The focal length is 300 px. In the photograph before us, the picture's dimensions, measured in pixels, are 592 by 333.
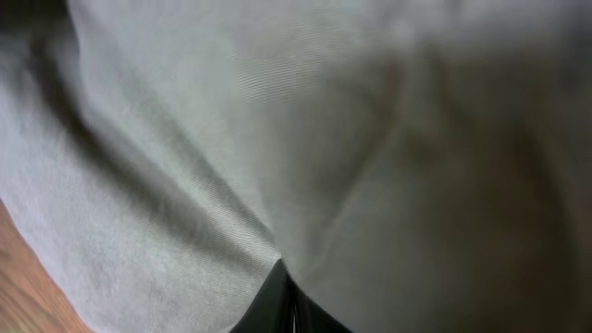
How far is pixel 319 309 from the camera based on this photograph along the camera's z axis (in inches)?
2.47

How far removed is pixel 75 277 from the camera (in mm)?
173

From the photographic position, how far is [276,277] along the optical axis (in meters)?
0.076

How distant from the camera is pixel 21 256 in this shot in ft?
0.693

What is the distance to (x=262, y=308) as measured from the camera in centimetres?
6.2

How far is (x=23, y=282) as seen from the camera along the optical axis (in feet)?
0.703

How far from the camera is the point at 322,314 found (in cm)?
6.0
